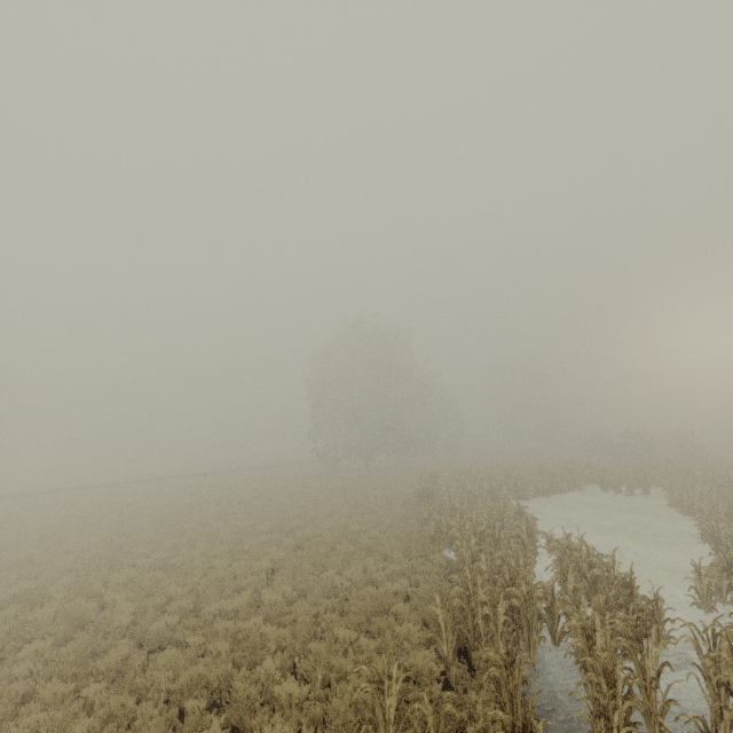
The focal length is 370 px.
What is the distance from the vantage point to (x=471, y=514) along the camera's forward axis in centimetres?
1577

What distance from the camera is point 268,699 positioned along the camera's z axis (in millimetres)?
6934

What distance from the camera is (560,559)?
11.9 metres

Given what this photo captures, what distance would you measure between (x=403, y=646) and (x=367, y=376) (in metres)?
31.5

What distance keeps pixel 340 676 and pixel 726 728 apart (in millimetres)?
6549

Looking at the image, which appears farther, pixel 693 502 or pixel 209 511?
pixel 209 511

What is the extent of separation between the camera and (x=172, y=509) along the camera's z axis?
80.5 ft

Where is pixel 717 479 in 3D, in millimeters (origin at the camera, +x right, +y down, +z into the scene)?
(23077, 7416, 24094)

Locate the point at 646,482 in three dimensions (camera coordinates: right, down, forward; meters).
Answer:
(20.38, 8.46, 26.67)

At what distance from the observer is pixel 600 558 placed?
10.1m

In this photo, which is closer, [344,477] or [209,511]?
[209,511]

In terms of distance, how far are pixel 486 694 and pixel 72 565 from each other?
16515 mm

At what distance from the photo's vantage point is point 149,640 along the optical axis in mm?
8867

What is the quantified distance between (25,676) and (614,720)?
1128cm

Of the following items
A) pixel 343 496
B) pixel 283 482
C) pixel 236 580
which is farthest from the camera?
pixel 283 482

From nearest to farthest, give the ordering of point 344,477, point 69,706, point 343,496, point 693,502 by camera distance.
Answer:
point 69,706, point 693,502, point 343,496, point 344,477

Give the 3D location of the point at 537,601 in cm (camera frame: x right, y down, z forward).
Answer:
(367, 505, 786)

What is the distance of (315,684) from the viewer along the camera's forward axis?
23.4 ft

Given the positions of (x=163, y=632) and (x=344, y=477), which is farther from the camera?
(x=344, y=477)

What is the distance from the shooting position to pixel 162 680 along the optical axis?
7.09 metres
